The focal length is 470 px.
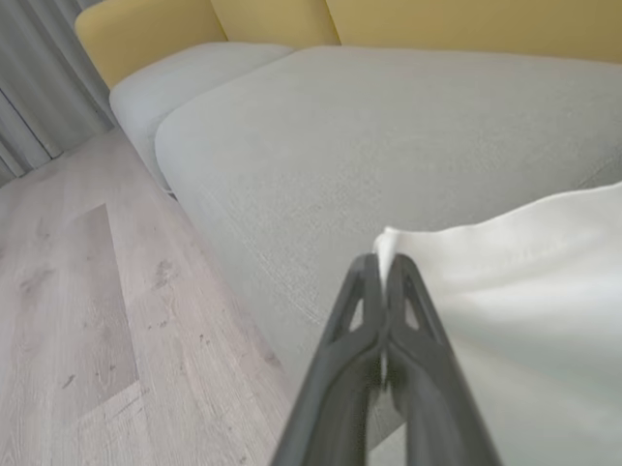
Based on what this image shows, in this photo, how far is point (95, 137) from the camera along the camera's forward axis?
3.205 m

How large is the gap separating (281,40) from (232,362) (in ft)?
4.050

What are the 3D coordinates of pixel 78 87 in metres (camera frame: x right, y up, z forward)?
(-1.407, 0.894, 3.086)

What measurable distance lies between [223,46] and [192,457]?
61.32 inches

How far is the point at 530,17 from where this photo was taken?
0.718m

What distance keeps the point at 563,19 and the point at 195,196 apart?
2.159 feet

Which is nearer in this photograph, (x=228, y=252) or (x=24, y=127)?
(x=228, y=252)

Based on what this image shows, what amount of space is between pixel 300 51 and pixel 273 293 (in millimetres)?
995

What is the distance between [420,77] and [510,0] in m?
0.203

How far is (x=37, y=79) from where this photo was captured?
2.992 m

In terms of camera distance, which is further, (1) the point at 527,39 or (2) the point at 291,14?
(2) the point at 291,14

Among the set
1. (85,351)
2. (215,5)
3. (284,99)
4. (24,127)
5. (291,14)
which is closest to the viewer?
(284,99)

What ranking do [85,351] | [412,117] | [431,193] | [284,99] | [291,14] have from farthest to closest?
[291,14] > [85,351] > [284,99] > [412,117] > [431,193]

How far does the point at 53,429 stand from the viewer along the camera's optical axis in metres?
0.994

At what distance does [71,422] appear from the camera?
98.9 cm

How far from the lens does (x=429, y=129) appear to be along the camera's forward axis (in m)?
0.573

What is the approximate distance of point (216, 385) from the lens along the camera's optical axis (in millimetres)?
907

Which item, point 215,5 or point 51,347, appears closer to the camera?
point 51,347

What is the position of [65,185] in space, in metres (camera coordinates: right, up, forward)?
(-1.197, 0.237, 2.500)

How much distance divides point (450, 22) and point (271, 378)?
763 millimetres

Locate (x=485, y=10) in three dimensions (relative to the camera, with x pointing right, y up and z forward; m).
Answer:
(0.310, 0.401, 0.804)

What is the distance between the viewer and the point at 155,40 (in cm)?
230.8

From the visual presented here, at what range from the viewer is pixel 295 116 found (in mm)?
802
